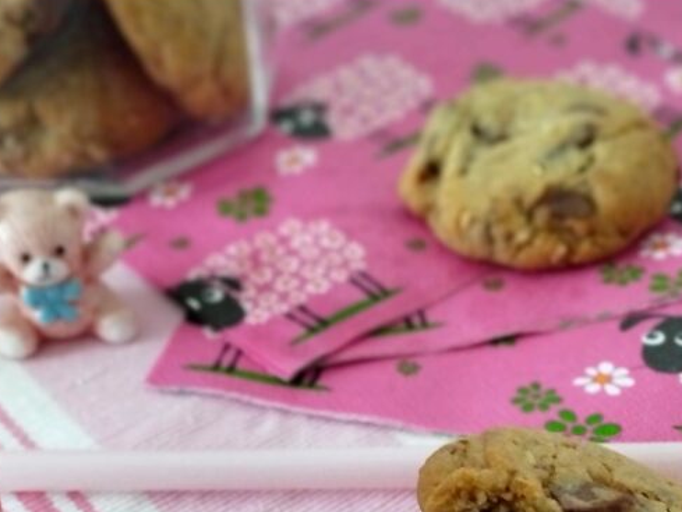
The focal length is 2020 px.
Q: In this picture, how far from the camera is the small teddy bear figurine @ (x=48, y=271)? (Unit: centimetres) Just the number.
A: 43.9
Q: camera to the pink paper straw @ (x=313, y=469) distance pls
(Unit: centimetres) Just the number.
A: 41.0
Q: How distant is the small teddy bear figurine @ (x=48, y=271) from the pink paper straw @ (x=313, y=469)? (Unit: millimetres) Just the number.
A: 79
